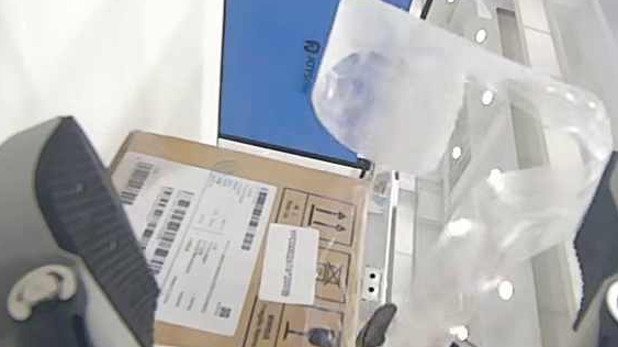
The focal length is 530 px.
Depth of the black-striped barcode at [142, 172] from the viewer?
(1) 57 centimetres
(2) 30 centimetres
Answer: (2) 30 centimetres
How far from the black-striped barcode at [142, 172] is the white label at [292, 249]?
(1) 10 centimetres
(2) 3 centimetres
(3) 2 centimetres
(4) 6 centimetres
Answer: (1) 10 centimetres
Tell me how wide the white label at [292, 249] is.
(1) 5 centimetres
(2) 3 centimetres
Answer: (2) 3 centimetres
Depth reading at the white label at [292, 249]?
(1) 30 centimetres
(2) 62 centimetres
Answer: (1) 30 centimetres
